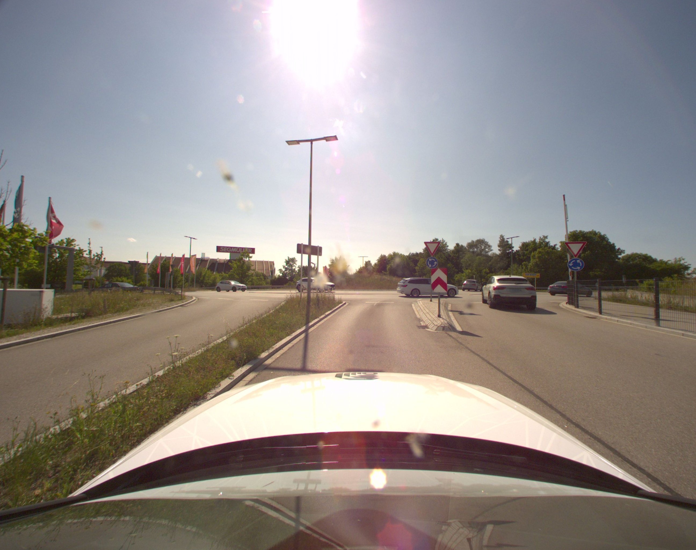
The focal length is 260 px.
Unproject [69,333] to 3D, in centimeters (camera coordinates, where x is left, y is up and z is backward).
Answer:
(769, -162, -708)

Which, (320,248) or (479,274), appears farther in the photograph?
(479,274)

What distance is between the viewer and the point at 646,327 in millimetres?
7226

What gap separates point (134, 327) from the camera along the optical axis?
7811 millimetres

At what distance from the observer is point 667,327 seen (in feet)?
22.3

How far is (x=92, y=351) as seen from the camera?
5.37 metres

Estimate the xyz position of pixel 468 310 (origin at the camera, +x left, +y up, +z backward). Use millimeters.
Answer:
(-5021, -1577, -11298)

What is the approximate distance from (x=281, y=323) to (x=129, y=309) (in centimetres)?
1036

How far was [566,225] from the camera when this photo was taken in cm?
1384

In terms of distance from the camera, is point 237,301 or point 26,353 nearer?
point 26,353

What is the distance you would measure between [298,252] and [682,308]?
18.3 metres

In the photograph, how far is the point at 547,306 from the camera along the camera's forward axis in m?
12.9

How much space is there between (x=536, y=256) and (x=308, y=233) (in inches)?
2193

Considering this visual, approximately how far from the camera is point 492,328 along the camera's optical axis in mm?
7331

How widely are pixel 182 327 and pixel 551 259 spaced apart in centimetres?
6024

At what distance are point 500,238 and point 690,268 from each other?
33.4m

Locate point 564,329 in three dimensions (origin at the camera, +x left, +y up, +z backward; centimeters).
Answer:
(-571, -150, -701)

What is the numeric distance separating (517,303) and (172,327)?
512 inches

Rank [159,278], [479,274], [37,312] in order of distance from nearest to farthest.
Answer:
1. [37,312]
2. [479,274]
3. [159,278]

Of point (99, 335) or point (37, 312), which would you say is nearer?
point (99, 335)

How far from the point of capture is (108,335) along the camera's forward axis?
22.4 ft

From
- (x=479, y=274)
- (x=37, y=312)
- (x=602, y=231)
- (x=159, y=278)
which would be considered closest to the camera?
(x=37, y=312)

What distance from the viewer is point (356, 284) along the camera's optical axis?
36535mm
